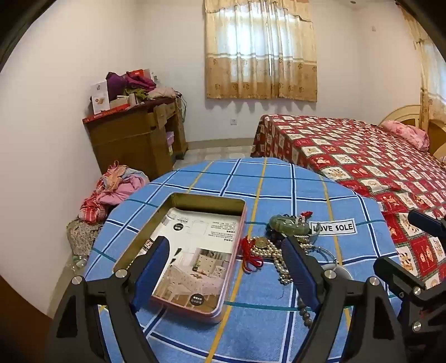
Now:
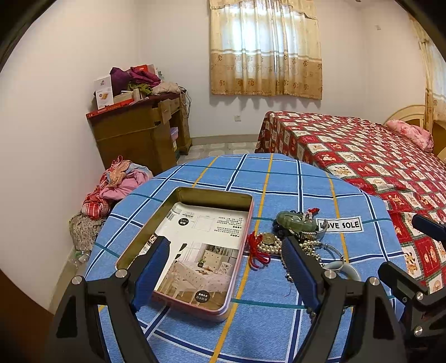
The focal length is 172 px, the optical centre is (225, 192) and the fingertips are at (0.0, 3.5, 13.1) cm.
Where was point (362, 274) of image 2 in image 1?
[355, 276]
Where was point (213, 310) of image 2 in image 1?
[207, 312]
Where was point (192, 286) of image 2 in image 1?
[187, 289]
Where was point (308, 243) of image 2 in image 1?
[301, 246]
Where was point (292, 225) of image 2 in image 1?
[284, 229]
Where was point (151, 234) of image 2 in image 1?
[146, 239]
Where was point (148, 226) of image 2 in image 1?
[144, 231]
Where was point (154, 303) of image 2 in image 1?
[150, 306]
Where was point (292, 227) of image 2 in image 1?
[285, 231]
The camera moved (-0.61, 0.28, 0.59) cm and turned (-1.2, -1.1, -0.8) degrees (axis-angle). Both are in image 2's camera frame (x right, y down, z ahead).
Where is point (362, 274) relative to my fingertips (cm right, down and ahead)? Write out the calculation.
Same point in image 1: (355, 276)
Lens distortion: too large to triangulate
Depth by eye: about 17.4 cm
Right of the camera: about 20.6 cm
Down from the camera: about 12.4 cm
Offset = (right, down, depth) - fingertips = (20.6, 12.4, 17.4) - (0.0, 3.5, 13.1) = (20.6, 8.9, 4.3) cm
Between the fingers? no
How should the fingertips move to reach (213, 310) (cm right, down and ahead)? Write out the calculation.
Same point in image 1: (207, 312)
Lens distortion: too large to triangulate
Depth by eye: about 13.8 cm
Right of the camera: about -1.1 cm
Down from the camera: about 11.4 cm
Offset = (right, down, depth) - fingertips = (-1.1, 11.4, 13.8) - (0.0, 3.5, 13.1) = (-1.1, 7.9, 0.7) cm
Between the fingers? no
